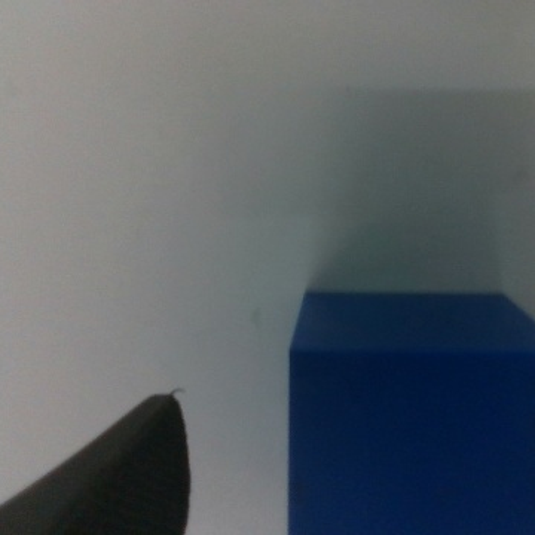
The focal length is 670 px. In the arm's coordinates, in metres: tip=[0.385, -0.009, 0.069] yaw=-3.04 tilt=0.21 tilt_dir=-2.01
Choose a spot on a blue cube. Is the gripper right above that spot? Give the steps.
Blue cube: pixel (424, 424)
Spot straight below the gripper: (387, 434)
Gap right in the picture ≈ 0.007 m
Gap up in the picture ≈ 0.001 m
Picture right, in the arm's axes = (cos(yaw), sin(yaw)) = (cos(-3.04), sin(-3.04)) = (-0.995, -0.101)
Picture up, in the arm's axes = (-sin(yaw), cos(yaw)) = (0.101, -0.995)
Move = gap right × picture right + gap up × picture up = 0.007 × (-0.995, -0.101) + 0.001 × (0.101, -0.995) = (-0.007, -0.002) m
New position = tip + move = (0.385, -0.009) + (-0.007, -0.002) = (0.378, -0.011) m
Length of the move = √((-0.007)² + (-0.002)²) = 0.007 m
Lined up (within 0.02 m)? 0.007 < 0.02, so yes
